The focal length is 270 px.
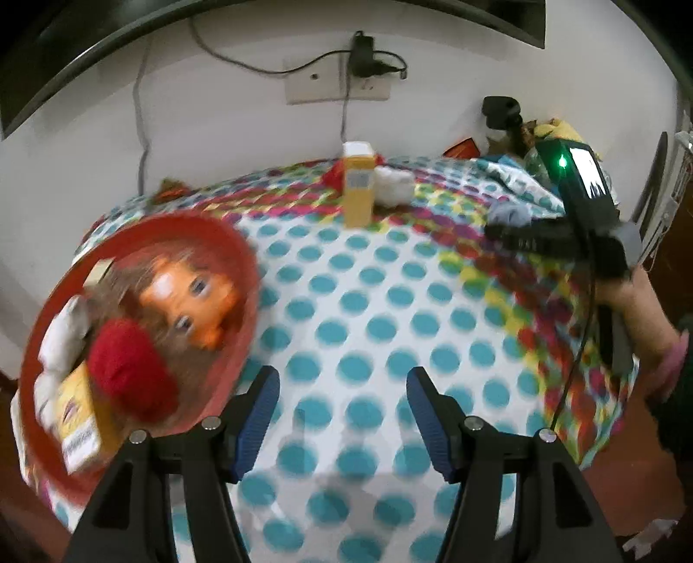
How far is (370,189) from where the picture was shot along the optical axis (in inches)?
9.83

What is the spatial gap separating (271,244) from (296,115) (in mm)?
250

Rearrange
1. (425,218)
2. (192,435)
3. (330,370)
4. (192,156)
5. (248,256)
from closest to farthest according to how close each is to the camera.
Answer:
(192,435)
(330,370)
(248,256)
(425,218)
(192,156)

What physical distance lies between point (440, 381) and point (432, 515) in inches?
3.71

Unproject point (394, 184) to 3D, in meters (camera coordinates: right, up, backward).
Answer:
(0.059, 0.129, -0.278)

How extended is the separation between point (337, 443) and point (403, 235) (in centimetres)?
21.8

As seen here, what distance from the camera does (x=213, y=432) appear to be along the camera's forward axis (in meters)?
0.068

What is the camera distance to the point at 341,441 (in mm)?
149

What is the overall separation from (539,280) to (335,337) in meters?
0.231

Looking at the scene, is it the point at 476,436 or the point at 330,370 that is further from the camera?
the point at 330,370

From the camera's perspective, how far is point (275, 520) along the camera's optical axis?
113mm

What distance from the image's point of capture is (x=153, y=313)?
0.212 meters

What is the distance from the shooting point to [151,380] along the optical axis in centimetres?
13.8

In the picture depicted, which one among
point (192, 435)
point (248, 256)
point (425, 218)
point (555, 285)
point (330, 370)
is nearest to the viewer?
point (192, 435)

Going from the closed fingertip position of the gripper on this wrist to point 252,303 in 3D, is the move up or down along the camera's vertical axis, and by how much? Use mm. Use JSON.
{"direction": "up", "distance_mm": 32}

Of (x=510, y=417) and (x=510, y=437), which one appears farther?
(x=510, y=417)

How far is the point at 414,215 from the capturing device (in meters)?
0.309

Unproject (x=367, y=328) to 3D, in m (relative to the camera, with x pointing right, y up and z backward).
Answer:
(0.019, -0.023, -0.204)

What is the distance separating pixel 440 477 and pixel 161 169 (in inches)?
21.36

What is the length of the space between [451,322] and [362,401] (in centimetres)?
9.9

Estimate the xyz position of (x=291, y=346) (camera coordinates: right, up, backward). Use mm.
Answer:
(-38, -35, -194)

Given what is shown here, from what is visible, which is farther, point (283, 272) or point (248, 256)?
point (283, 272)

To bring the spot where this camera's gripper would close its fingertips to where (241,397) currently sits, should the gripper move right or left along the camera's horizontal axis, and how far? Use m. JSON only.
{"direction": "left", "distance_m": 0.037}

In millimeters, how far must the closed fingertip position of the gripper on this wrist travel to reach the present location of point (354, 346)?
65

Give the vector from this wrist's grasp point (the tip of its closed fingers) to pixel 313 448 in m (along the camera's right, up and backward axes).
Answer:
(-0.017, -0.057, -0.015)

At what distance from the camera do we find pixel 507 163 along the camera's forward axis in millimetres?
407

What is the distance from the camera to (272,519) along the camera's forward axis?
0.113 meters
